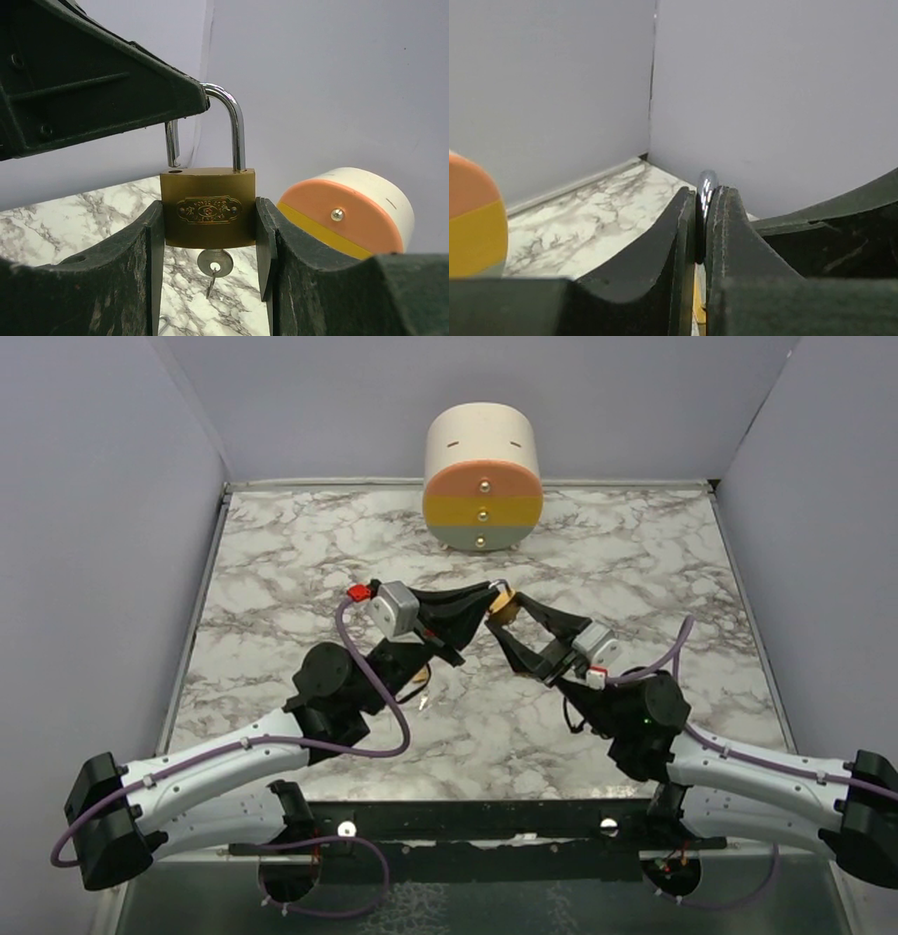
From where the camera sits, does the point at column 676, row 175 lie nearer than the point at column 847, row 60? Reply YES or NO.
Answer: NO
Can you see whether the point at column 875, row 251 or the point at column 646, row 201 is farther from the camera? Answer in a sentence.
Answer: Of the two, the point at column 875, row 251 and the point at column 646, row 201, the farther is the point at column 646, row 201.
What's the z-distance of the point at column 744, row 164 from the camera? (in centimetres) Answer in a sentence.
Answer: Along the camera's viewing axis, the point at column 744, row 164 is 88.6 centimetres out.
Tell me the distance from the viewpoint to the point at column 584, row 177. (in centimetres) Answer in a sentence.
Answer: Relative to the camera, the point at column 584, row 177 sits at a depth of 93.4 centimetres.
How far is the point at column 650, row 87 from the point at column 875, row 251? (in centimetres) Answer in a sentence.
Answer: The 3D distance between the point at column 650, row 87 and the point at column 875, row 251 comes to 82.5 centimetres.
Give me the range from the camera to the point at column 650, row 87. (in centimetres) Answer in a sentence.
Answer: The distance from the camera to the point at column 650, row 87 is 99.0 centimetres.
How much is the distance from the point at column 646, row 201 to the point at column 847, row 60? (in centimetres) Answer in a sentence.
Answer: Taking depth into account, the point at column 646, row 201 and the point at column 847, row 60 are 43.9 centimetres apart.
